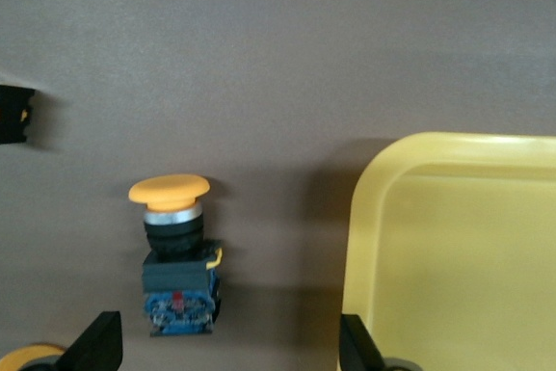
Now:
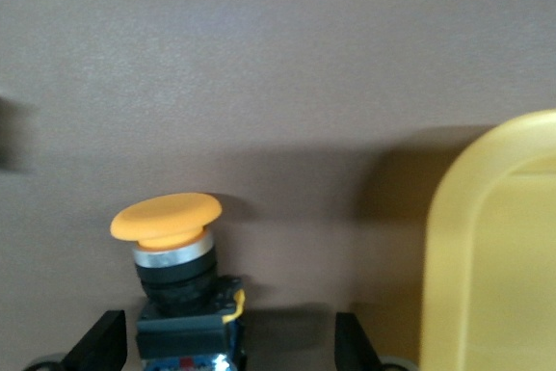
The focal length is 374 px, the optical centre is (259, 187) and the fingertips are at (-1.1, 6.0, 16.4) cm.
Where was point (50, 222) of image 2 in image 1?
[74, 190]
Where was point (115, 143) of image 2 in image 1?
[130, 133]
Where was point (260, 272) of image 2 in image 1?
[235, 238]
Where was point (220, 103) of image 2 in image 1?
[212, 110]
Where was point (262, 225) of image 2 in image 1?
[238, 205]
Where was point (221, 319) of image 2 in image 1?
[205, 265]
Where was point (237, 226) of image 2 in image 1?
[220, 203]
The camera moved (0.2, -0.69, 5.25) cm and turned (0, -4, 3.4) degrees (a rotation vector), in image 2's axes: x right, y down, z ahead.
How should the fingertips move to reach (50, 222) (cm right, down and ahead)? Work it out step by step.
In image 1: (74, 190)
Lens distortion: small
With the camera's turn undone = (74, 190) rotated by (0, 4, -3.4) degrees = (106, 200)
Parallax in x = 106 - 50 = 56 px
Pixels from centre = 106 - 259 = -153 px
Depth = (focal length · move right - pixels from centre · move ahead) / parallax = (374 · 0.2 - (-153) · 5.25) / 56 = (74.8 - (-803.25)) / 56 = 878.05 / 56 = 15.7 cm
Right of the camera = (x - centre x) · depth / focal length = (50 - 259) · 15.7 / 374 = -8.8 cm
Down from the camera = (y - centre y) · depth / focal length = (222 - 187) · 15.7 / 374 = 1.5 cm
Offset = (right, down, depth) - fingertips = (-8.8, 1.5, 15.7) - (-1.1, 6.0, 16.4) = (-7.7, -4.5, -0.7) cm
Between the fingers? no
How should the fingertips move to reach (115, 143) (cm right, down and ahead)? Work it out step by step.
In image 1: (130, 133)
Lens distortion: small
With the camera's turn undone = (130, 133) rotated by (0, 4, -3.4) degrees = (156, 141)
Parallax in x = 156 - 115 = 41 px
Pixels from centre = 156 - 259 = -103 px
Depth = (focal length · move right - pixels from centre · move ahead) / parallax = (374 · 0.2 - (-103) · 5.25) / 41 = (74.8 - (-540.75)) / 41 = 615.55 / 41 = 15.0 cm
Right of the camera = (x - centre x) · depth / focal length = (115 - 259) · 15.0 / 374 = -5.8 cm
Down from the camera = (y - centre y) · depth / focal length = (143 - 187) · 15.0 / 374 = -1.8 cm
Offset = (right, down, depth) - fingertips = (-5.8, -1.8, 15.0) - (-1.1, 6.0, 16.4) = (-4.7, -7.8, -1.4) cm
Between the fingers? no
